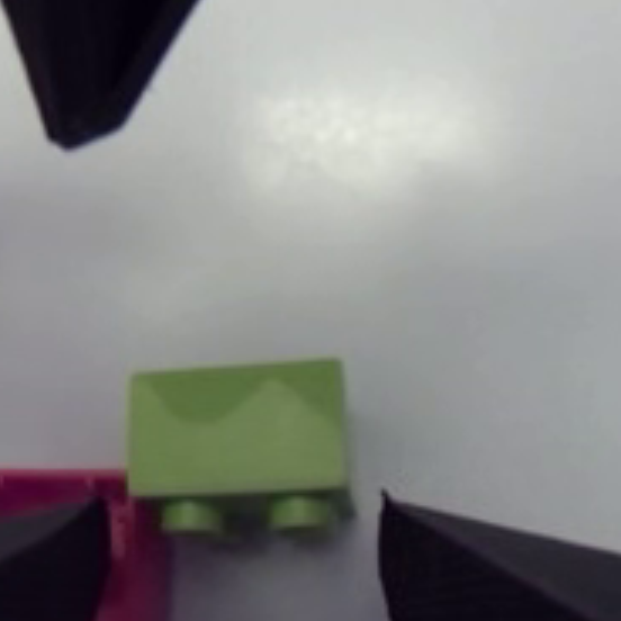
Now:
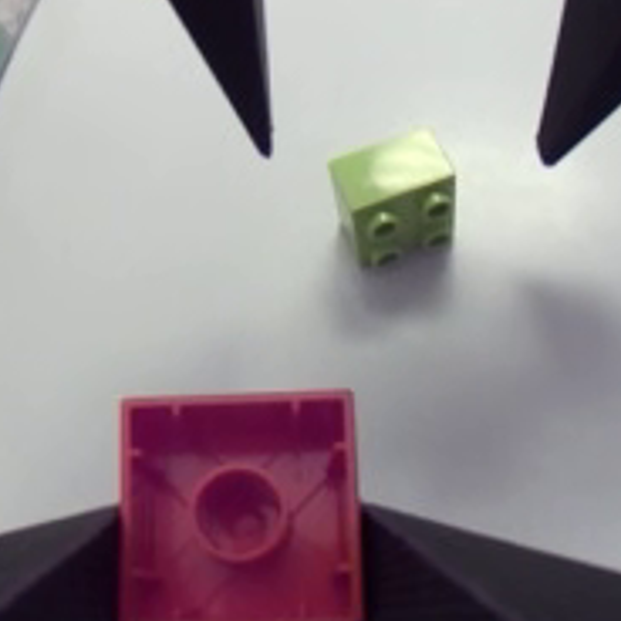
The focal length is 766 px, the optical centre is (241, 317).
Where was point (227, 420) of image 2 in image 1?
moved
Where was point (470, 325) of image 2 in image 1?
hidden
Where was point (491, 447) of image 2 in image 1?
out of view
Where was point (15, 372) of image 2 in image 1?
out of view
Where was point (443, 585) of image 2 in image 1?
on the gripper
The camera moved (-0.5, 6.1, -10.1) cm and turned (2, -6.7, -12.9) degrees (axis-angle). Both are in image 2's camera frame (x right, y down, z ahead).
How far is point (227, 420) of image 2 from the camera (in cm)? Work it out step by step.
Same point in image 1: it moved, so can't triangulate
Depth ≈ 10.5 cm
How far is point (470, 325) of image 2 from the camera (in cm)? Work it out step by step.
Same point in image 1: hidden, so can't triangulate
Depth ≈ 21.4 cm
